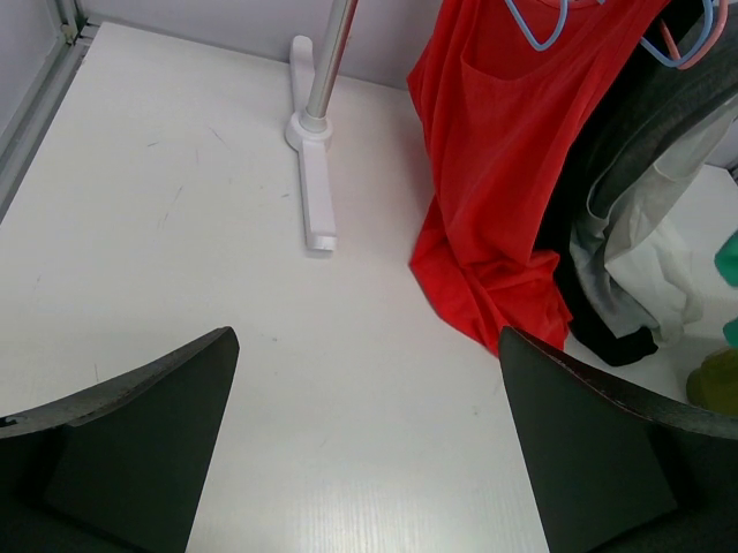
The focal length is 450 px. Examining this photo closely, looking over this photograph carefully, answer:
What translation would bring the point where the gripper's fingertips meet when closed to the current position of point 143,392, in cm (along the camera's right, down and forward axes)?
(-4.4, 0.5, -5.9)

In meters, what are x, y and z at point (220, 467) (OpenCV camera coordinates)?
(-0.122, 0.149, 0.365)

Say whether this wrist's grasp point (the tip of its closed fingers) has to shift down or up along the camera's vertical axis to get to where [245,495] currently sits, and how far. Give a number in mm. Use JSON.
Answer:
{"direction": "down", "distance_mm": 152}

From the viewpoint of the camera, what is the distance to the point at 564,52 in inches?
14.00

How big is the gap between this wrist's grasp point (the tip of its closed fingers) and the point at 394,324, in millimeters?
332

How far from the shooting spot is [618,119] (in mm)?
448

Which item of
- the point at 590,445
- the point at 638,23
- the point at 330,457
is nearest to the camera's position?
the point at 590,445

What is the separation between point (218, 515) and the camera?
0.347m

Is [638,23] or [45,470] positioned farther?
[638,23]

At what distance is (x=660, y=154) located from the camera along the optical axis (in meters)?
0.450

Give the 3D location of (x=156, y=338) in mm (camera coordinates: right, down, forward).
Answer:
(-193, 49, 404)

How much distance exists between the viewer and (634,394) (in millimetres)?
89

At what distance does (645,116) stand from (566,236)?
0.140 metres

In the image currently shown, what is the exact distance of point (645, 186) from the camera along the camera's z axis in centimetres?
48.7

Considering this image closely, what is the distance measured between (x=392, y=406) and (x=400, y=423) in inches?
0.69

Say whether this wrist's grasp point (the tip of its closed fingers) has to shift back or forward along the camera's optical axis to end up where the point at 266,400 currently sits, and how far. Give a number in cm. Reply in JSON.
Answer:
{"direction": "forward", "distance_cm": 25.3}

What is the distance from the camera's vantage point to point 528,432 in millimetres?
124

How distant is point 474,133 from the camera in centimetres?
47.5

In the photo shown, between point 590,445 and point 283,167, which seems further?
point 283,167

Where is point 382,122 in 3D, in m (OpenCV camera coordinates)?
(0.015, -0.232, 0.650)

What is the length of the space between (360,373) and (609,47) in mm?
334

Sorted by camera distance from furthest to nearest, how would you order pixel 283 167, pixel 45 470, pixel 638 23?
pixel 283 167
pixel 638 23
pixel 45 470

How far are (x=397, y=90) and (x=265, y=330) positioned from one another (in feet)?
1.508

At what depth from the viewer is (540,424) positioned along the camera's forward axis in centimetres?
11.5

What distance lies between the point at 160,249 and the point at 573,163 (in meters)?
0.434

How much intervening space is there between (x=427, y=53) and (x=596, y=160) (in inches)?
9.58

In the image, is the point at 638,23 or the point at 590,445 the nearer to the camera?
the point at 590,445
